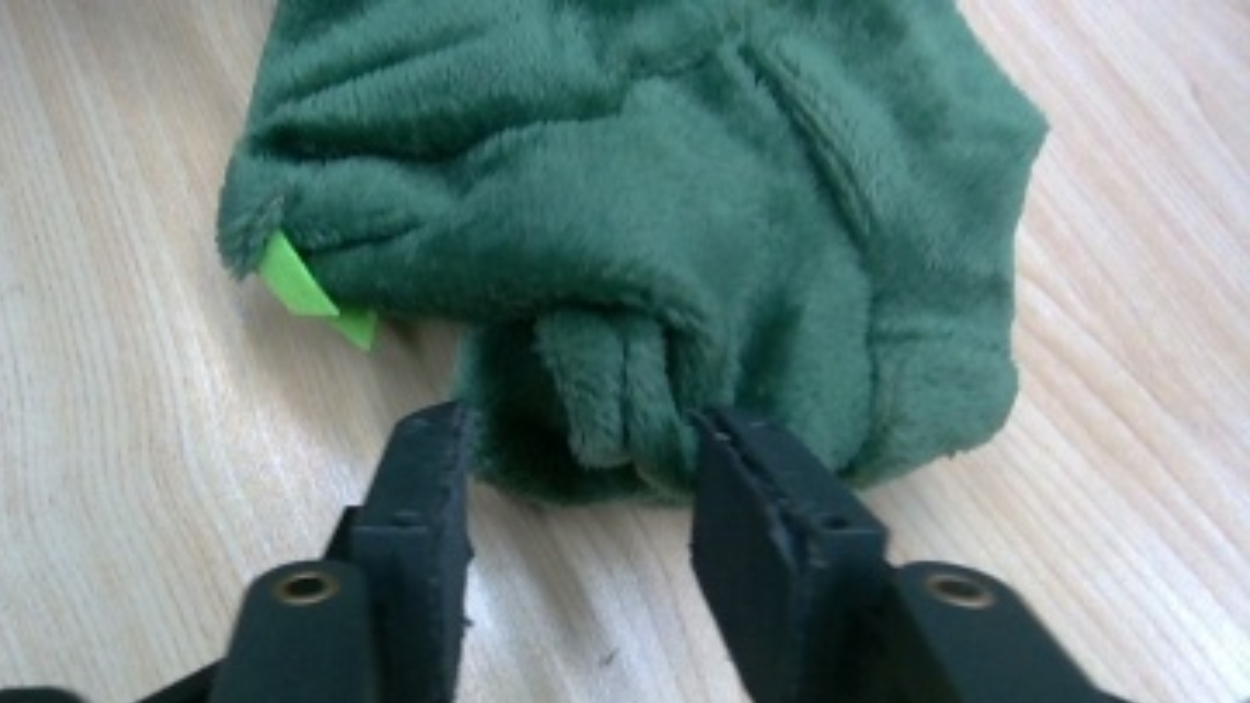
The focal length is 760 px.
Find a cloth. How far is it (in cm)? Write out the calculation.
Pixel: (690, 188)
Endpoints: (223, 251), (1009, 251)
Span in the image = 1009 - 223 = 786 px
Physical span: about 14.6 cm
Depth = focal length * physical span / span in the image = 760 * 14.6 / 786 = 14.1 cm
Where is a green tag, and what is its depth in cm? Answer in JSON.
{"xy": [292, 285], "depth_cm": 13.5}
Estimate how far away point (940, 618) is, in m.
0.064
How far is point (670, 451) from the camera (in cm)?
11.3
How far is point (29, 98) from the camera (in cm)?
16.2
